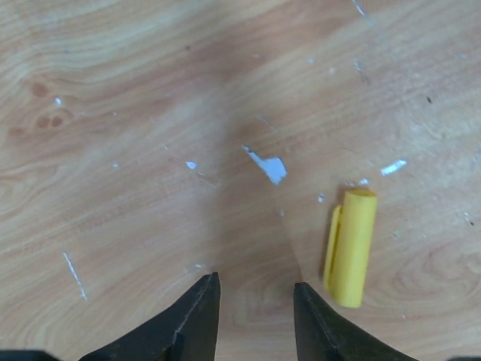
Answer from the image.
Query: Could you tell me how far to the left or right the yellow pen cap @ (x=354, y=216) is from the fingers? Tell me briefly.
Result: Around 1.3 inches to the right.
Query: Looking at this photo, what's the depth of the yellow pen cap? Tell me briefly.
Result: Maybe 5.2 inches.
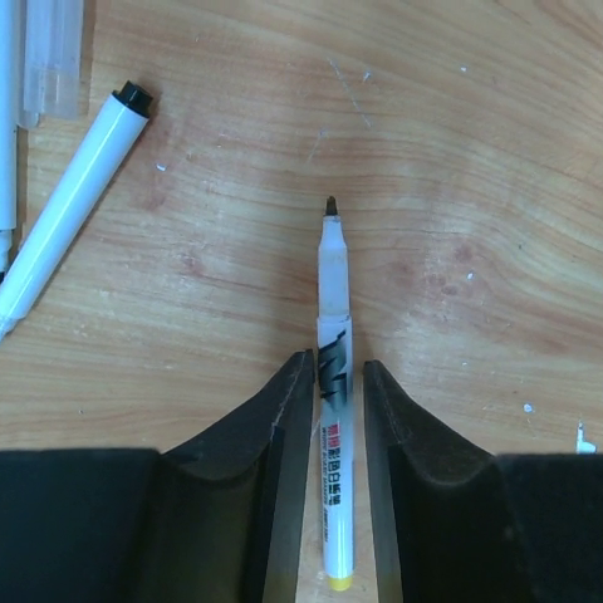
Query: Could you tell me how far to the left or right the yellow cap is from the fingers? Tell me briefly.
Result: Around 0.1 inches to the right.
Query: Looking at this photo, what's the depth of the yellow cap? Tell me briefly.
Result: Maybe 6.7 inches.
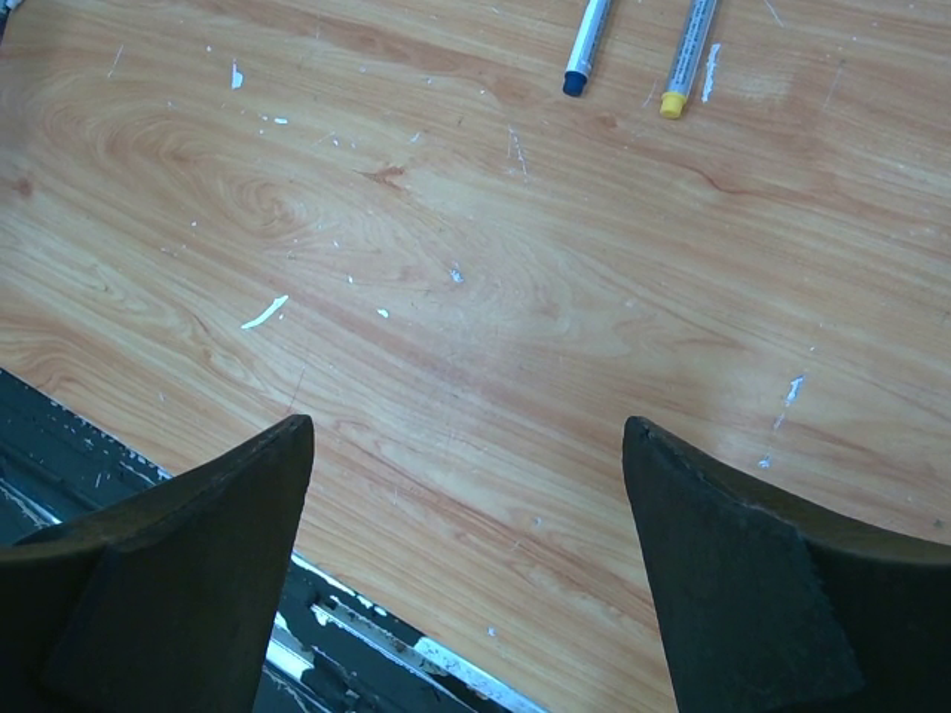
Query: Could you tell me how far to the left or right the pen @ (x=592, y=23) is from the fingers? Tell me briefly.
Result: Around 2.4 inches to the right.
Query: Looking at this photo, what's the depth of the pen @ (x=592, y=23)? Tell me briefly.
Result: Maybe 10.2 inches.
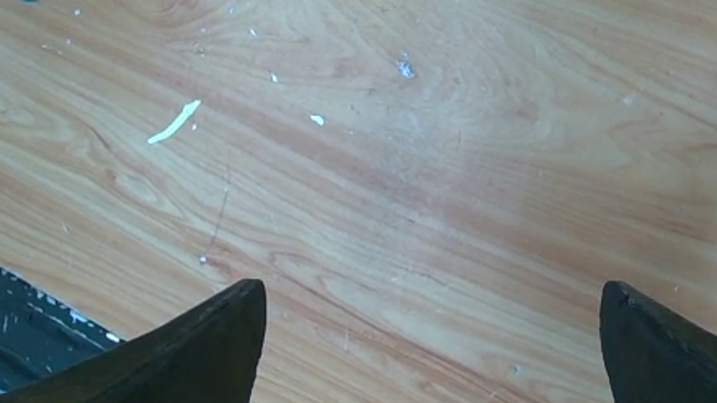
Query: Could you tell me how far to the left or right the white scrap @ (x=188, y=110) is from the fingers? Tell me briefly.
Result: Around 4.0 inches to the left.
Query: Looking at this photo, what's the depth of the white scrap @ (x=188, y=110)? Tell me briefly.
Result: Maybe 10.9 inches.
